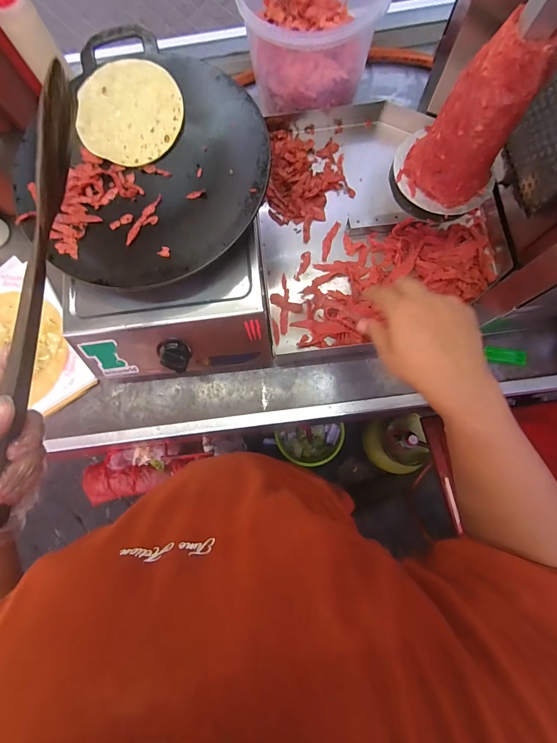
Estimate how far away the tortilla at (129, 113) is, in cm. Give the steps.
Opposite edges: (76, 115), (184, 114)
Actual size ≈ 14.8 cm
Apparent size = √((184 − 76)² + (115 − 114)²) = 108 px
Focal length ≈ 330 px
Depth = focal length × actual size ÷ apparent size = 330 × 14.8 ÷ 108 = 45.2 cm
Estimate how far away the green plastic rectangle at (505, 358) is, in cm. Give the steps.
Opposite edges: (485, 354), (526, 359)
Actual size ≈ 6.5 cm
Apparent size = √((526 − 485)² + (359 − 354)²) = 41 px
Depth = focal length × actual size ÷ apparent size = 330 × 6.5 ÷ 41 = 52.3 cm
